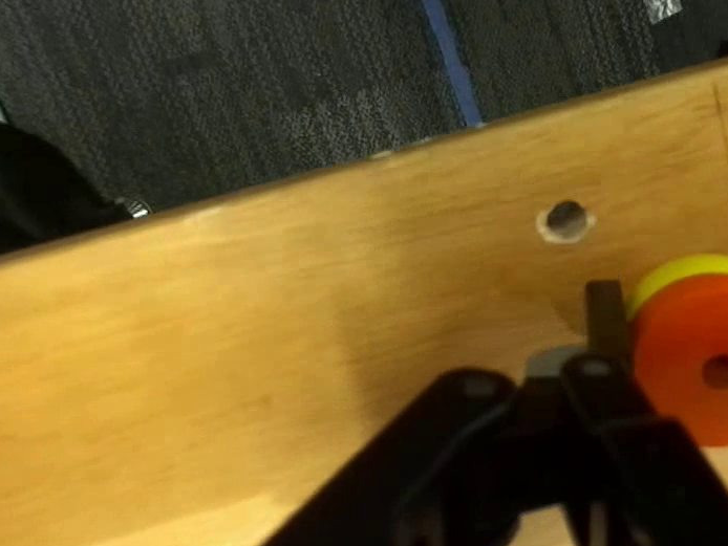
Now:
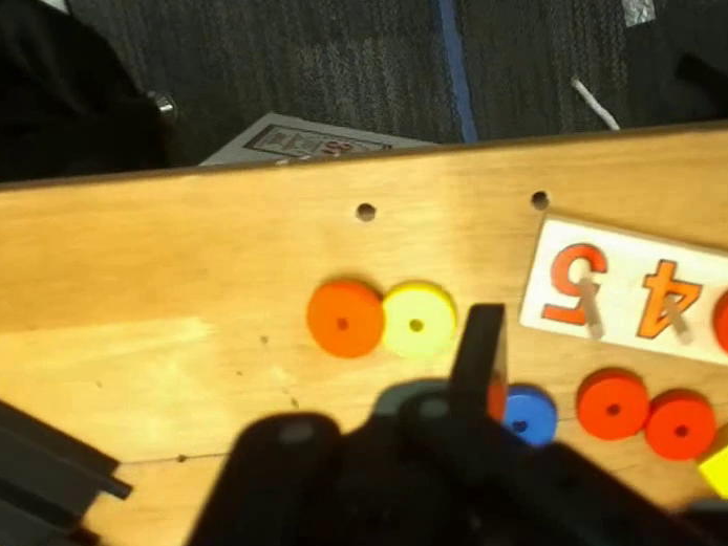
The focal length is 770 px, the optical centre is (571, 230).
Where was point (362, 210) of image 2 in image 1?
[559, 216]
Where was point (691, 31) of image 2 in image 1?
[725, 16]
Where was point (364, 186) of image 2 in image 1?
[557, 165]
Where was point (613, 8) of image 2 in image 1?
[633, 6]
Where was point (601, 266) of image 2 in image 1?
out of view
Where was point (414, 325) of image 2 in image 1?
hidden
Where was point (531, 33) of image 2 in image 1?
[546, 50]
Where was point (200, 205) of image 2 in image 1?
[237, 267]
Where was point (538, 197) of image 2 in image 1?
out of view
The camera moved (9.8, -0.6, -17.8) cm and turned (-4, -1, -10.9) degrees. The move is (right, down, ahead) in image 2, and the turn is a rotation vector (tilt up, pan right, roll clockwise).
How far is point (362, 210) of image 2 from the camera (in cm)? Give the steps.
Match in image 1: (559, 216)
Lens distortion: small
With the camera's turn undone = (559, 216) rotated by (4, 1, 10.9) degrees = (580, 162)
Disparity in x = 580 - 362 = 218 px
Pixels from centre = 580 - 571 = 9 px
Depth = (focal length × move right - pixels from centre × move ahead) / disparity = (770 × 9.8 - 9 × (-17.8)) / 218 = (7546 - (-160.2)) / 218 = 7706.2 / 218 = 35.3 cm
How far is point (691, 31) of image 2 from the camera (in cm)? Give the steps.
Match in image 1: (725, 16)
Lens distortion: small
With the camera's turn undone = (725, 16) rotated by (4, 1, 10.9) degrees = (786, -8)
Disparity in x = 786 - 691 = 95 px
Pixels from centre = 786 - 571 = 215 px
Depth = (focal length × move right - pixels from centre × move ahead) / disparity = (770 × 9.8 - 215 × (-17.8)) / 95 = (7546 - (-3827)) / 95 = 11373 / 95 = 119.7 cm
